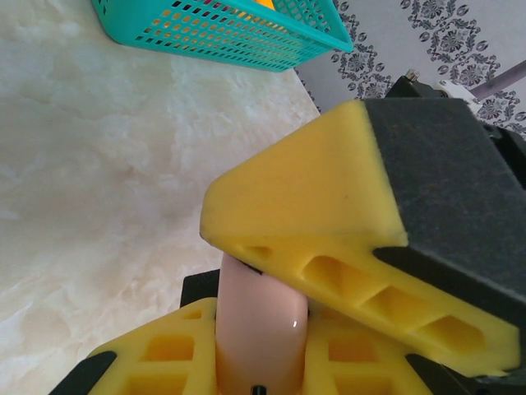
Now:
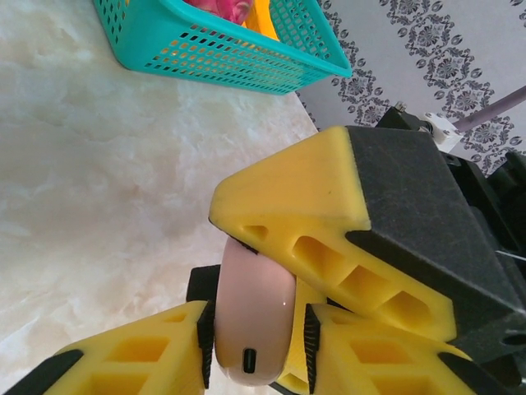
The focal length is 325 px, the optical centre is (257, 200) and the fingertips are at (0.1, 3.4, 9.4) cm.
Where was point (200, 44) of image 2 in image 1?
[193, 15]
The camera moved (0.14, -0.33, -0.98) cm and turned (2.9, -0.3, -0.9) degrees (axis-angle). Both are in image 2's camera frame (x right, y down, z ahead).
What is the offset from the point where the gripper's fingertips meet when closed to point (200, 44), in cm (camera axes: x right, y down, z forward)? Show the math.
Match in image 1: (193, 15)
Lens distortion: small
Without the rotation = (193, 15) rotated by (-2.9, 0.3, 0.9) degrees = (199, 35)
Disparity in y = 35 − 44 = -9 px, too small to triangulate
Estimated depth ≈ 28.6 cm
Right of the camera = (x − centre x) × depth / focal length = (200 − 257) × 28.6 / 325 = -5.0 cm
Down from the camera = (y − centre y) × depth / focal length = (44 − 200) × 28.6 / 325 = -13.7 cm
From the fingertips = (right, down, depth) − fingertips = (-5.0, -13.7, 28.6) − (0.1, 3.4, 9.4) = (-5.1, -17.1, 19.2) cm
Would the fingertips close on that exact spot? no
